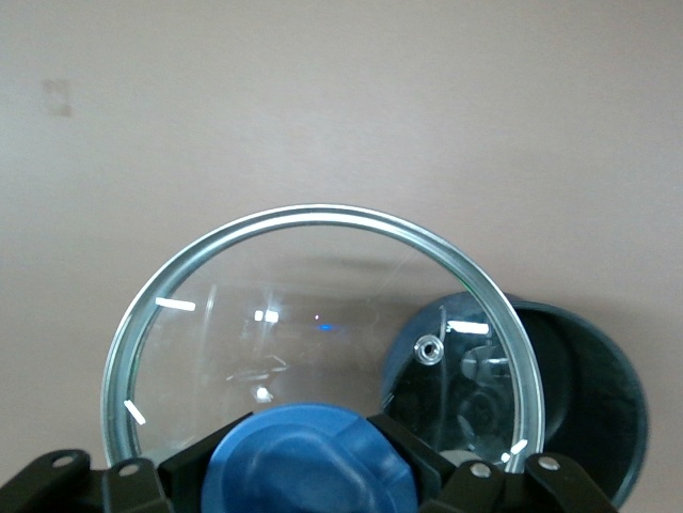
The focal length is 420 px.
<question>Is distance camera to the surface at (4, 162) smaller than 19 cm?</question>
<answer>Nope.</answer>
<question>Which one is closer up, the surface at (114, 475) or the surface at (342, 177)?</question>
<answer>The surface at (114, 475).</answer>
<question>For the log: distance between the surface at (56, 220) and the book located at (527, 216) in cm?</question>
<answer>No book in view, so I can't say.</answer>
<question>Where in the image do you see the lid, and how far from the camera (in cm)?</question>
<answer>(320, 321), 30.3 cm</answer>
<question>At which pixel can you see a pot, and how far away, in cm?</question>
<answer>(587, 397), 31.1 cm</answer>
